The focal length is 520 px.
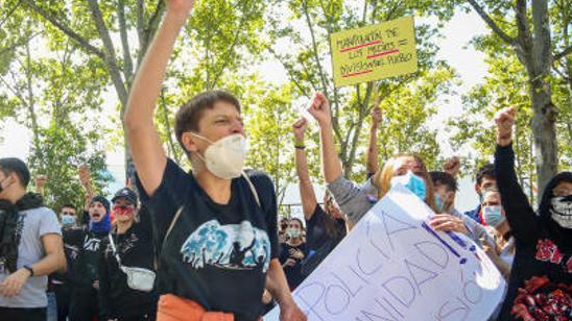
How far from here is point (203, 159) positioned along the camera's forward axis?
197 cm

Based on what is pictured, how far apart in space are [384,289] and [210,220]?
1.35 m

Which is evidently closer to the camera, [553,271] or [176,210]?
[176,210]

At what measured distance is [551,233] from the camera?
10.7 ft

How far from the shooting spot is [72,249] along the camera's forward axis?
6.65 meters

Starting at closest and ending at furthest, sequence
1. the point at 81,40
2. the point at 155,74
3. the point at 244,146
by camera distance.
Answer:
the point at 155,74
the point at 244,146
the point at 81,40

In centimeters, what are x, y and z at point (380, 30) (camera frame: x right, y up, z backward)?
(83, 116, -485)

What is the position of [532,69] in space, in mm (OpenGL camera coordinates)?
(4061, 1493, -9175)

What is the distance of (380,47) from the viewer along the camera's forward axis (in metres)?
4.88

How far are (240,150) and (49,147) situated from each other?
2198 centimetres

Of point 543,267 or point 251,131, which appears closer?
point 543,267

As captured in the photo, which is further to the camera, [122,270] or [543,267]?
[122,270]

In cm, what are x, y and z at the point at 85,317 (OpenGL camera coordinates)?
(-224, -175, -547)

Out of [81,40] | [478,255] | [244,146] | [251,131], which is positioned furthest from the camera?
[251,131]

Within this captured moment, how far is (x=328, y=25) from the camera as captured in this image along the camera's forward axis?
16.2 m

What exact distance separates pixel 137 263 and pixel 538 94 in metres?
7.49

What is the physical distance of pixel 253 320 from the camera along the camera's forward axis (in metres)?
1.85

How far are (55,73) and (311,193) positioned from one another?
23.7 metres

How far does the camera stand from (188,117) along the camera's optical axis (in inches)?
79.5

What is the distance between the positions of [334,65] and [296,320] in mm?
3523

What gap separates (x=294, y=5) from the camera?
53.3 feet

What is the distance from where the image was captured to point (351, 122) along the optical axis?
2090 centimetres

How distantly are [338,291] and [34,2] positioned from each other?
9.34 metres
